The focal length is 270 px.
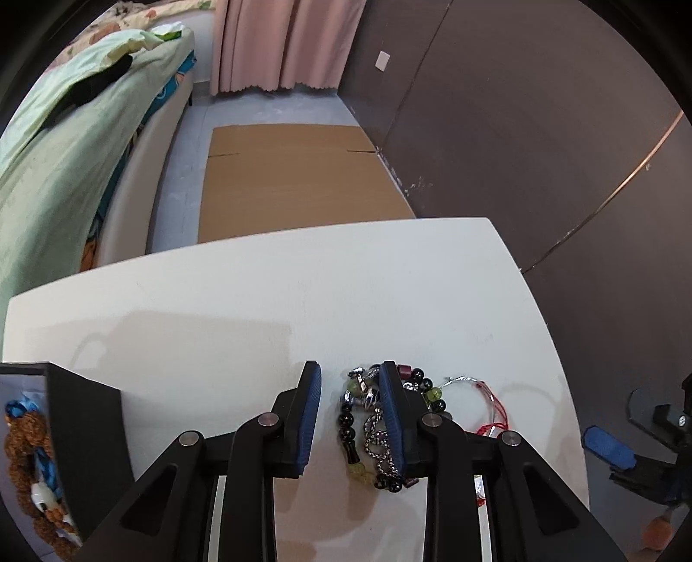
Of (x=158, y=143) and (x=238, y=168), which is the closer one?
(x=158, y=143)

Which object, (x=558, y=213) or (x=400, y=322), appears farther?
(x=558, y=213)

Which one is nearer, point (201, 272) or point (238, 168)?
point (201, 272)

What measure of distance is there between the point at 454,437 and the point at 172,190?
0.951 meters

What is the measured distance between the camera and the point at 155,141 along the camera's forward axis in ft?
1.571

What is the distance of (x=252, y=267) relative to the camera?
145mm

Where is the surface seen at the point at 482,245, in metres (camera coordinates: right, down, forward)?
(0.114, -0.047, 0.202)

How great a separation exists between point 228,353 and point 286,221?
66.9 centimetres

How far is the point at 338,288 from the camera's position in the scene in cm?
15.3

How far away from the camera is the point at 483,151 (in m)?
0.545

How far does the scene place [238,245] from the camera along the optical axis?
148 millimetres

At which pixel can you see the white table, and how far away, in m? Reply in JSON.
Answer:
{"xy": [260, 311], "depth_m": 0.135}

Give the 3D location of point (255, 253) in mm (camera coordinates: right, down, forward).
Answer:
(-55, -28, 149)

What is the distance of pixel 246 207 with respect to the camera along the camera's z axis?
28.34 inches

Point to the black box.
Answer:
(82, 428)

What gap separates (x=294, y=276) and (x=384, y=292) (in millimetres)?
54

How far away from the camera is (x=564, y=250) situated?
0.408m

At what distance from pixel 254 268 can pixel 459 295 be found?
0.134 metres

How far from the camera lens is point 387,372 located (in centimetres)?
10.9
